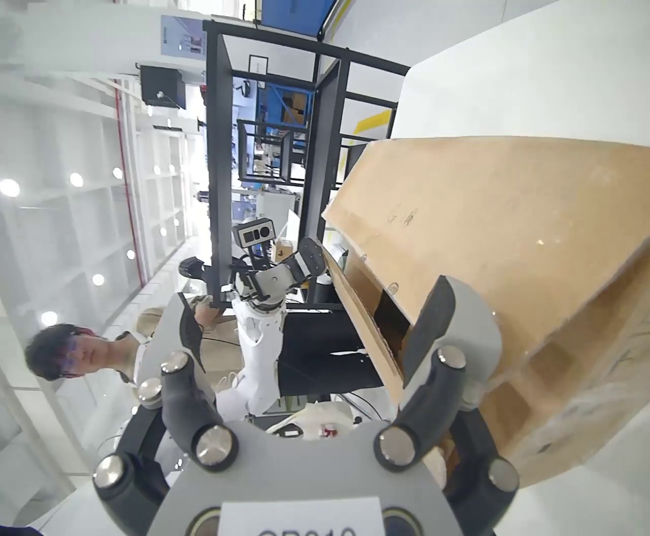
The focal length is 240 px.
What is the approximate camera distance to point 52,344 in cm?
70.3

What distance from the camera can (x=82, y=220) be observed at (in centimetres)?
360.2

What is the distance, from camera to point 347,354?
1056 mm

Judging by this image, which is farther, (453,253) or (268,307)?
(268,307)

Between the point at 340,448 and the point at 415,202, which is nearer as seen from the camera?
the point at 340,448

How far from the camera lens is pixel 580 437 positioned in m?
0.149

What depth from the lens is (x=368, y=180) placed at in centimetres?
28.0

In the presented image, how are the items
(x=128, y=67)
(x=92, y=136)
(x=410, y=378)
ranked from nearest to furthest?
(x=410, y=378), (x=128, y=67), (x=92, y=136)

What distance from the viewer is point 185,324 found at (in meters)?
0.095

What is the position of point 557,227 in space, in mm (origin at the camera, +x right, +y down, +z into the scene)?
(105, -21, 100)

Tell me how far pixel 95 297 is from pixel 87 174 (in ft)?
6.477

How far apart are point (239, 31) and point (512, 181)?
712mm

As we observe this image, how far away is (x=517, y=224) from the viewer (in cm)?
11.7

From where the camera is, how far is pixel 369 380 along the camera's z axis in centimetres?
104.3

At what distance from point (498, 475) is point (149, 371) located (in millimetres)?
108

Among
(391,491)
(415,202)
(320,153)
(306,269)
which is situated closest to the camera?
(391,491)

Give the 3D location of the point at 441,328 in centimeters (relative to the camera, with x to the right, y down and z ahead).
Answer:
(4.0, 1.8, 8.0)

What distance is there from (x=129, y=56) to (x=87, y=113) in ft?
5.318

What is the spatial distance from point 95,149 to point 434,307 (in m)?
5.489

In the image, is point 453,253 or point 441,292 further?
point 453,253

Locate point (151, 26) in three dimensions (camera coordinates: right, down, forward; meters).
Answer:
(-1.872, -2.814, 2.448)

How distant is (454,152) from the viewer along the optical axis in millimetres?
171

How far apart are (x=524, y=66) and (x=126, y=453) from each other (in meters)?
0.470
